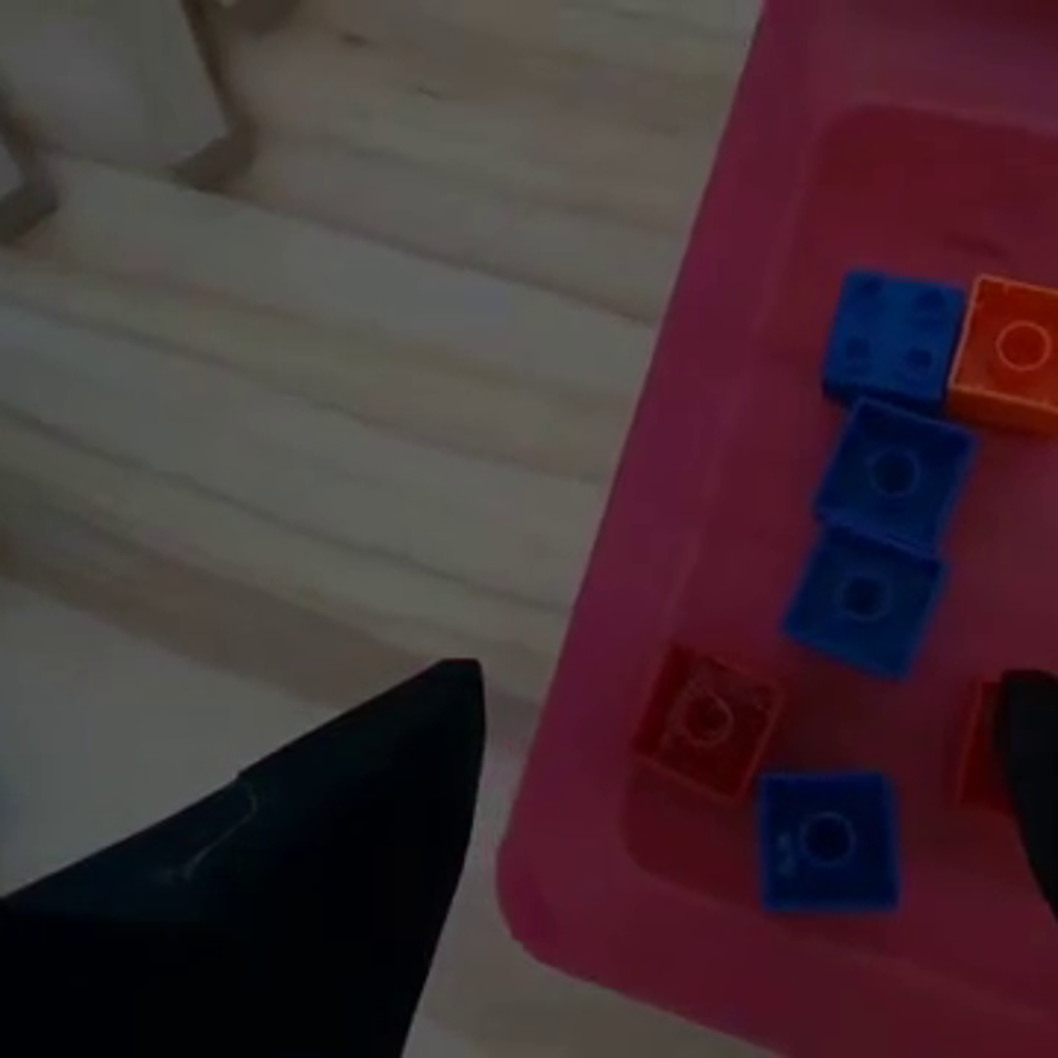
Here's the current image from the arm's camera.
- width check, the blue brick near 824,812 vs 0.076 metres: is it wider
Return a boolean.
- false
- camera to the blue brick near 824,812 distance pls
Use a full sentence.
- In this image, the depth of the blue brick near 824,812 is roughly 23.3 centimetres.
